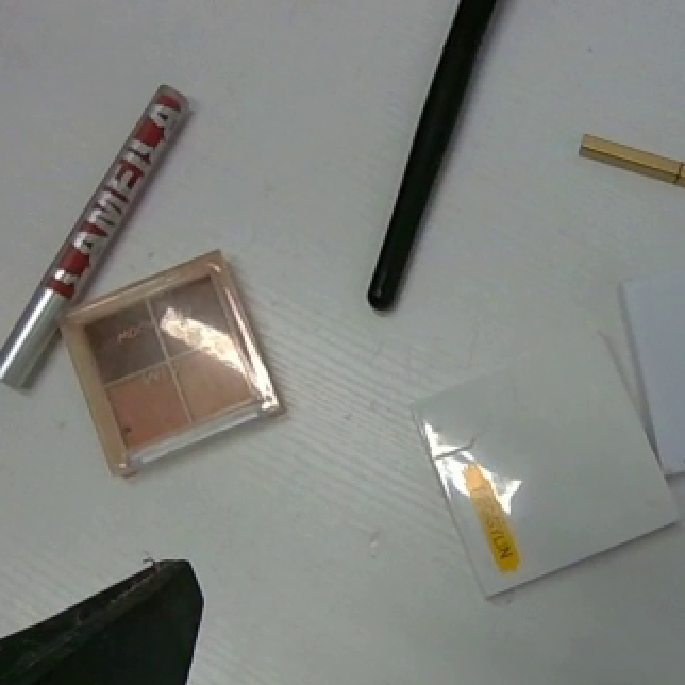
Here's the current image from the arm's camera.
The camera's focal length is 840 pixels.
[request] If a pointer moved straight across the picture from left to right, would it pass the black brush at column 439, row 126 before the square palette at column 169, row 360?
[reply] no
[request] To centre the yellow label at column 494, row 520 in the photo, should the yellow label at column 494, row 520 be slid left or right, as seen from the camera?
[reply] left
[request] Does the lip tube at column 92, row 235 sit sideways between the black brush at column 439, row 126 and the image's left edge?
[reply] yes
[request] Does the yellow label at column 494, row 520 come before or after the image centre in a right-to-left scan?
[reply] before
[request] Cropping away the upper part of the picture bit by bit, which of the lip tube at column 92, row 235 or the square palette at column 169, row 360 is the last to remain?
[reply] the square palette
